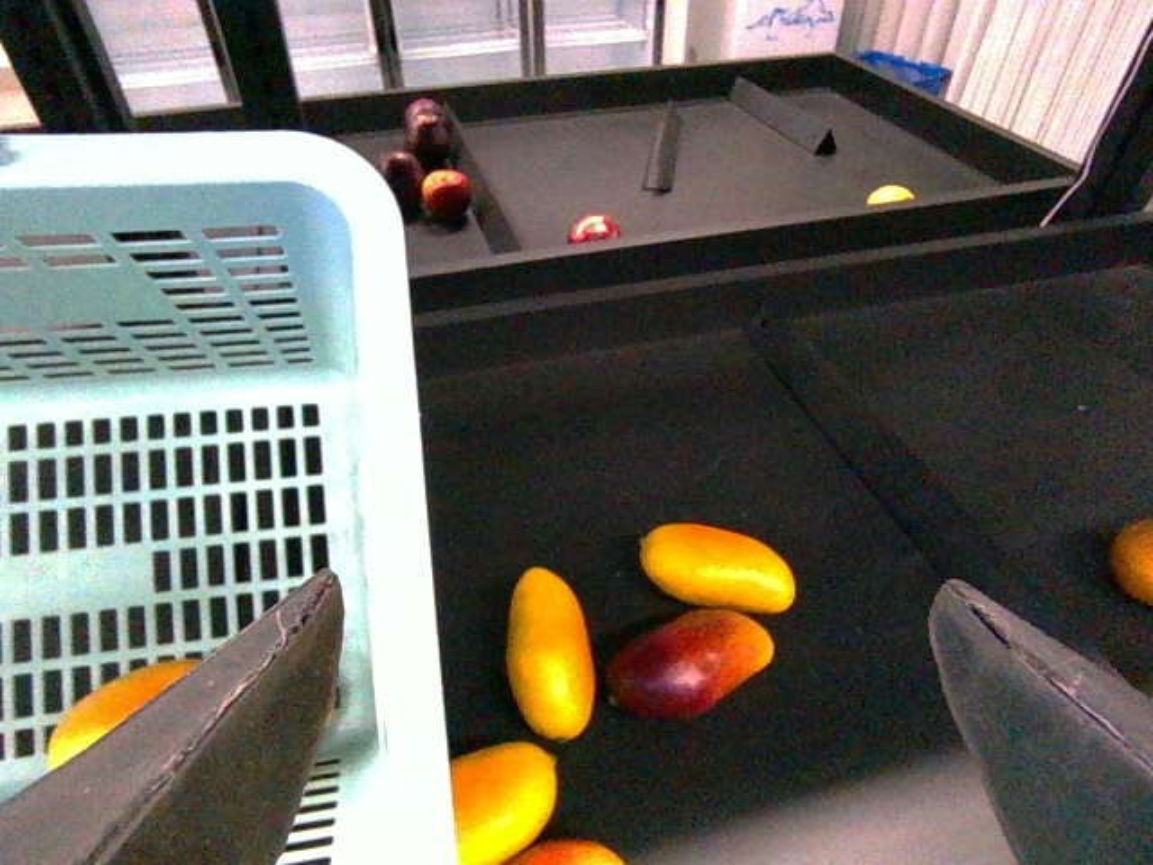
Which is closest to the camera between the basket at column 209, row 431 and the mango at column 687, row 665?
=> The basket
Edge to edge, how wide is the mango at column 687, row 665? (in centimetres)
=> ~6 centimetres
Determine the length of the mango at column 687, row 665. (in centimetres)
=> ~12 centimetres
